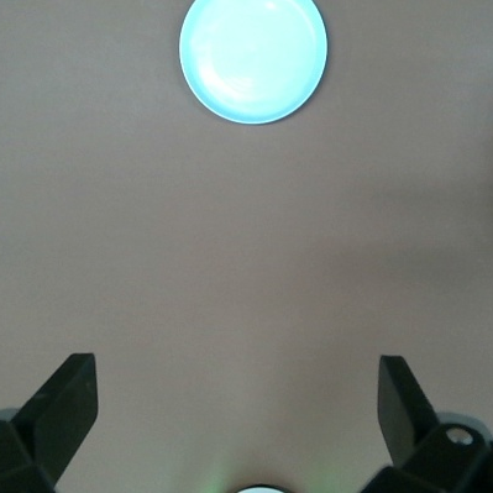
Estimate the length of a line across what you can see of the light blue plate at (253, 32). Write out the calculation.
Actual span ~ 18.6 cm
Edges: (179, 47), (326, 47)
Apparent span = 326 - 179 = 147 px
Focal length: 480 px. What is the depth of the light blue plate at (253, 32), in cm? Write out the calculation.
Depth = focal length * actual span / apparent span = 480 * 18.6 / 147 = 60.7 cm
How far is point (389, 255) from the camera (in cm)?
65.0
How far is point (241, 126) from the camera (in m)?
0.634
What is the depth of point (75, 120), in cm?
64.6
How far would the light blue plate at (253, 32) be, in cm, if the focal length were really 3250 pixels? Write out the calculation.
Depth = focal length * actual span / apparent span = 3250 * 18.6 / 147 = 411.2 cm
